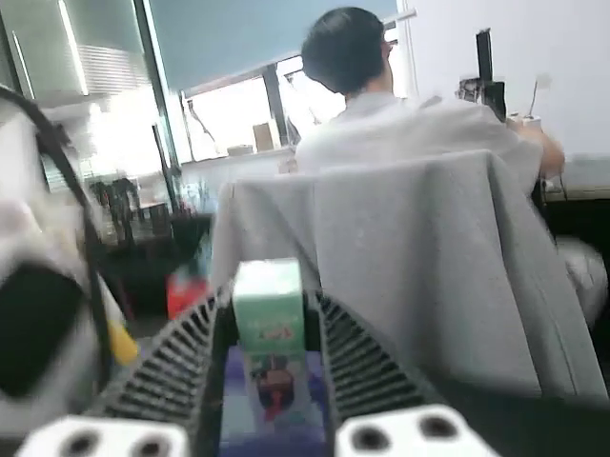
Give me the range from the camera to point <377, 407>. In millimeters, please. 82 millimeters
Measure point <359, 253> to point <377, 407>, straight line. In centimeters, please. 44.1 centimeters
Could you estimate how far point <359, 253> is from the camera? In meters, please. 0.519 meters
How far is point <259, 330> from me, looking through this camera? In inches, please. 4.7 inches
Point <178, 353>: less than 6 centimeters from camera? no
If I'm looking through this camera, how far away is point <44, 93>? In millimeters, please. 2428 millimeters
